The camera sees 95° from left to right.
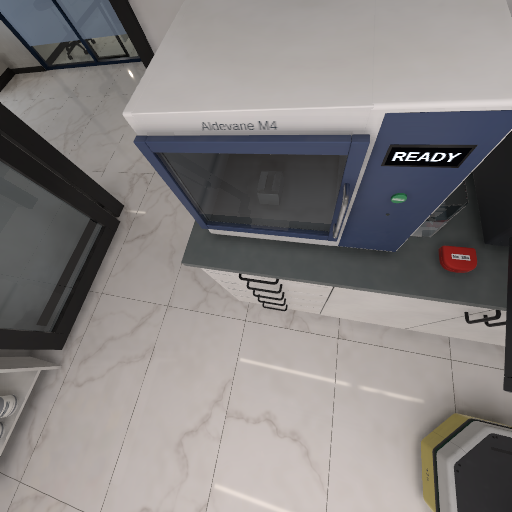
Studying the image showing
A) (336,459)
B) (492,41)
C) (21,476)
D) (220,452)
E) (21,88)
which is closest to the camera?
(492,41)

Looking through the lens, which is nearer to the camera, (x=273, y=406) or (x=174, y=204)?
(x=273, y=406)

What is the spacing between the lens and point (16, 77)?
350.5 cm

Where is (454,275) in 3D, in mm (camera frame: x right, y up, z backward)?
(520, -51, -606)

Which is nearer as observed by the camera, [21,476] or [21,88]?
[21,476]

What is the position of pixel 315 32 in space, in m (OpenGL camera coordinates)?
(0.096, 0.362, -0.375)

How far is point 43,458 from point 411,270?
7.407 ft

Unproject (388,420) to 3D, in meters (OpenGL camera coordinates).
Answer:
(0.691, -0.858, -1.206)

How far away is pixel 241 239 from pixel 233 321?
93.0cm

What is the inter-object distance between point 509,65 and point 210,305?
1578mm

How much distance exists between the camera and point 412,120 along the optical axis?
29.9 cm

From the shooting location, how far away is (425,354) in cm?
128.7

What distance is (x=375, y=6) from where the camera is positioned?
0.373 meters

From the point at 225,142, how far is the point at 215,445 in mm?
1560

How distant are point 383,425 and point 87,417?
1761 mm

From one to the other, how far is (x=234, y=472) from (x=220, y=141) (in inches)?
62.82

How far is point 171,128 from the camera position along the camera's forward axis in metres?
0.391

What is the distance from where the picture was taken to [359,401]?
1.258 metres

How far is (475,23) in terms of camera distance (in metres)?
0.318

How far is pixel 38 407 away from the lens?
155.1 cm

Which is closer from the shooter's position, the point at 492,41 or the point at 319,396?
the point at 492,41

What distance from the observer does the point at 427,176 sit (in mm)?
378

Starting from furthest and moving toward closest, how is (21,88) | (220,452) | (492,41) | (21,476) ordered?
(21,88) → (21,476) → (220,452) → (492,41)
